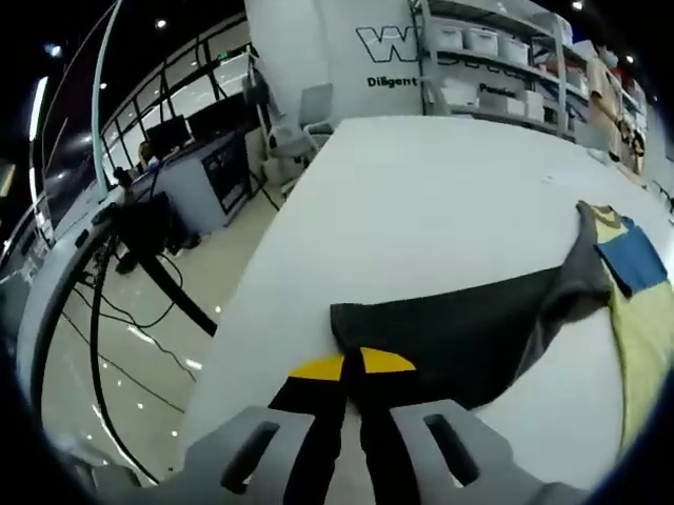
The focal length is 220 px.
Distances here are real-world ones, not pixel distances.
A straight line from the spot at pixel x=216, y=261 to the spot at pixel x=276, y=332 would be 161.8 cm long.
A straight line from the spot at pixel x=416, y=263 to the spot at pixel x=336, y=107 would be 242.2 cm long.
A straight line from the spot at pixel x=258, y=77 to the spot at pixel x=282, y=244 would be 222.1 cm long.
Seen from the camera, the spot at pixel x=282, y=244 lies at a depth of 23.4 cm.
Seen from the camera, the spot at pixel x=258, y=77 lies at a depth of 152.3 cm.
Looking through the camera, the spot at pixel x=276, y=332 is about 15.7 cm away.
